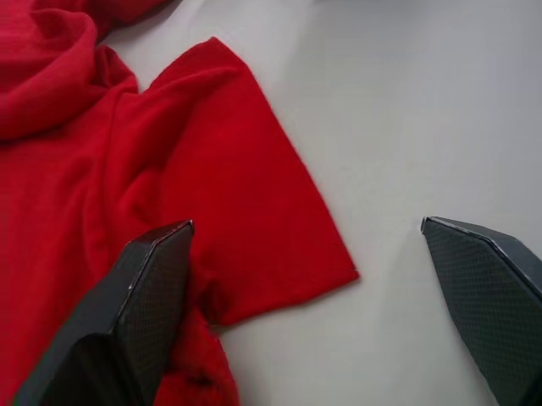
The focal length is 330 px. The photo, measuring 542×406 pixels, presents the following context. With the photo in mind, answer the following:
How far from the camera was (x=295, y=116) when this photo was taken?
14.5 centimetres

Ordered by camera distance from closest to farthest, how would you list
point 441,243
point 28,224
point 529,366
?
point 529,366, point 441,243, point 28,224

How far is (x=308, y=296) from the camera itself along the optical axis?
0.318 feet

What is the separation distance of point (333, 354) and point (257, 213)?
4.6 centimetres

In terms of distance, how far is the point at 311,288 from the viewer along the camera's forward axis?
9.8cm

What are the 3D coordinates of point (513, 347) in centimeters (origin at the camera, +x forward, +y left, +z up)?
(6.4, -4.7, -2.8)

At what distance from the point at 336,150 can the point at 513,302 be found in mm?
78

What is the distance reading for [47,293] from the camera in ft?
0.328

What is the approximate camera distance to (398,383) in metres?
0.084

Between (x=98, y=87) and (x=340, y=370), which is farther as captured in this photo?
(x=98, y=87)

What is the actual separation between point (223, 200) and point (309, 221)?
2.9cm

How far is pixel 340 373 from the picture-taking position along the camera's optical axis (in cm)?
8.9

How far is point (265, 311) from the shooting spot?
9.4 centimetres

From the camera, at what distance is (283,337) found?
9.4cm

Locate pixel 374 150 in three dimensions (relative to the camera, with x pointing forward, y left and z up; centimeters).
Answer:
(12.2, -3.8, 1.9)

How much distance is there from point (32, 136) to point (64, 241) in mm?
76

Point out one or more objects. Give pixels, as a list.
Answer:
- red cloth [211, 211]
